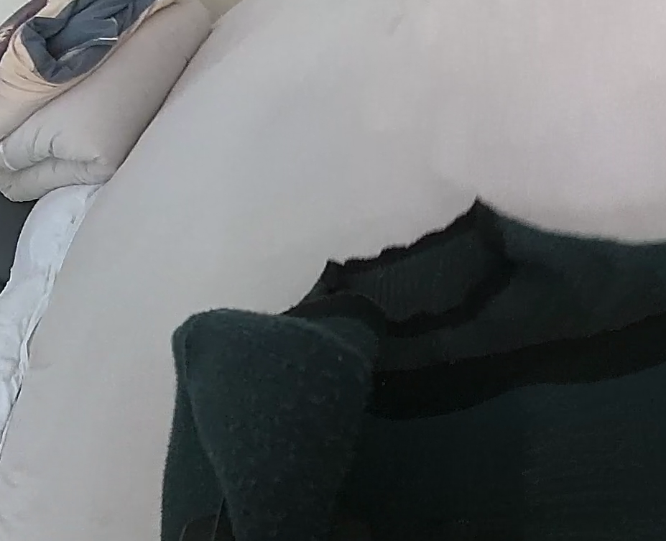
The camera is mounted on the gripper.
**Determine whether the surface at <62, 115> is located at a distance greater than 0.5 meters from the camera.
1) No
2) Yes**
2

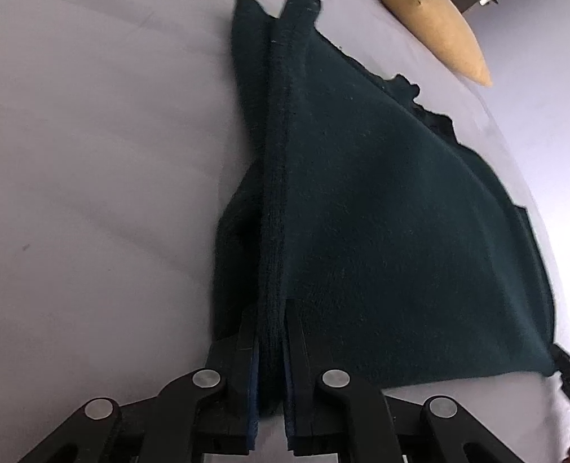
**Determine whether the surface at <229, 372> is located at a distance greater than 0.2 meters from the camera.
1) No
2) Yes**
1

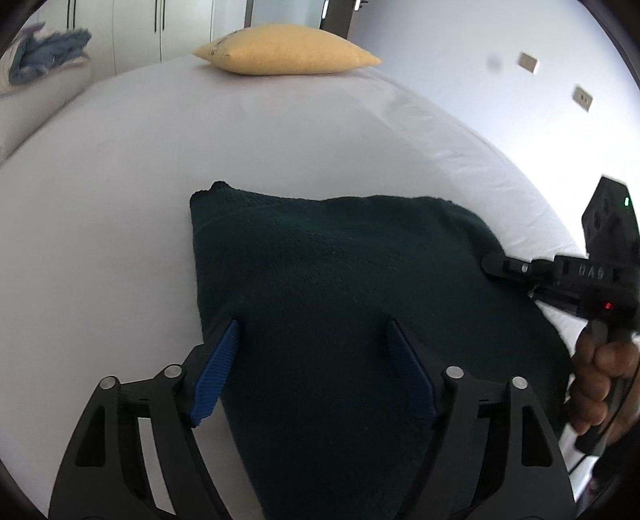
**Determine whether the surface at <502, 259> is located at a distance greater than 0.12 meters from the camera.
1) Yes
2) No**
1

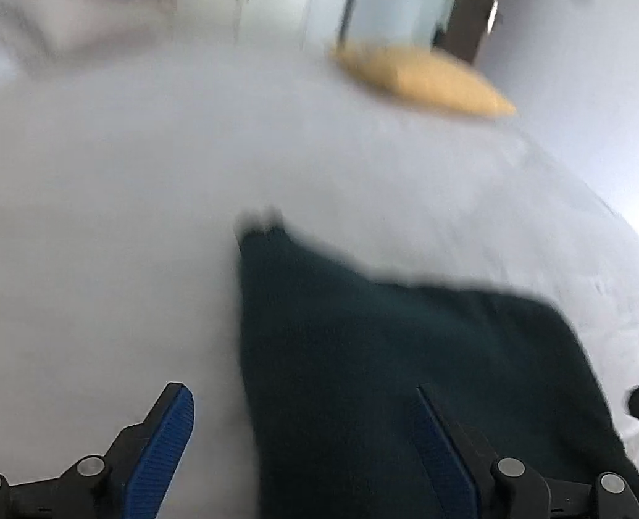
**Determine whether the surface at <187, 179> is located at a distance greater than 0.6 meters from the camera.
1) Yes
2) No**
2

